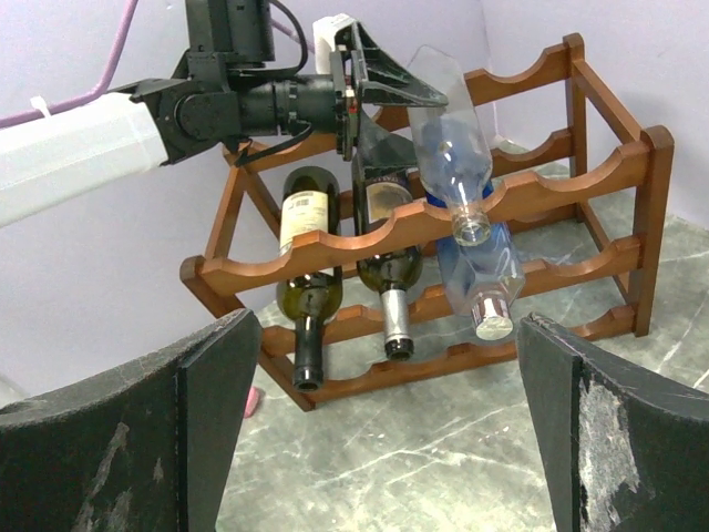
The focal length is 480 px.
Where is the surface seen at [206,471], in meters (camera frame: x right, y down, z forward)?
(-0.034, 0.048, 0.116)

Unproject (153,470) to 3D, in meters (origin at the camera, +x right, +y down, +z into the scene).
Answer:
(-0.037, 0.038, 0.094)

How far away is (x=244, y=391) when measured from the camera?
14.1 centimetres

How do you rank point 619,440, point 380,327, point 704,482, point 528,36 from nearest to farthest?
point 704,482, point 619,440, point 380,327, point 528,36

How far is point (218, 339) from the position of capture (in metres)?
0.123

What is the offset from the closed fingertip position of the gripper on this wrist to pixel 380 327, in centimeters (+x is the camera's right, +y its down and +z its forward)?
(1.8, 4.7, 36.0)

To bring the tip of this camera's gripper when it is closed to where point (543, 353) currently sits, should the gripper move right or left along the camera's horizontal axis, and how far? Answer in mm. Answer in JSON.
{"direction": "right", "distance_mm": 38}

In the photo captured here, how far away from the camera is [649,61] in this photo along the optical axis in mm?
538

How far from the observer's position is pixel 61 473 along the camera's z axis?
0.070 meters

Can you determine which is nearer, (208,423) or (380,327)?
(208,423)

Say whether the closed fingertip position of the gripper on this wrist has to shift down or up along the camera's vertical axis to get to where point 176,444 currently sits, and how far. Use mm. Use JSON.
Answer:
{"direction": "down", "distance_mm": 18}

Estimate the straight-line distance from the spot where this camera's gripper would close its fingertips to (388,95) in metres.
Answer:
0.319

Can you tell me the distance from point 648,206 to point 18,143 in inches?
19.11

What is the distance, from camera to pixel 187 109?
38.9 centimetres

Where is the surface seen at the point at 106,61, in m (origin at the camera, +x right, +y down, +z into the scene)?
(-0.274, -0.228, 0.563)

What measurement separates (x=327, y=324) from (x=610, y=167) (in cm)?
31.6

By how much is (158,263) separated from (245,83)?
37.5 centimetres

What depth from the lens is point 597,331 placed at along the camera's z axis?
0.523m

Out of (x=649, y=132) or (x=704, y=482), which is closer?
(x=704, y=482)

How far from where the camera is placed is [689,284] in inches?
21.36

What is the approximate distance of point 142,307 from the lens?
2.387 feet

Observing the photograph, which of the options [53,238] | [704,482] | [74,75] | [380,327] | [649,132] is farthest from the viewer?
[53,238]

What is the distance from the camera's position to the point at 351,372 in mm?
639

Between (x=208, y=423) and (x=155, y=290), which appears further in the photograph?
(x=155, y=290)

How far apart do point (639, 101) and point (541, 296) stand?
0.928 ft

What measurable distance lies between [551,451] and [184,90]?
1.238 feet

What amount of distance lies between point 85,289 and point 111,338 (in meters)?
0.089
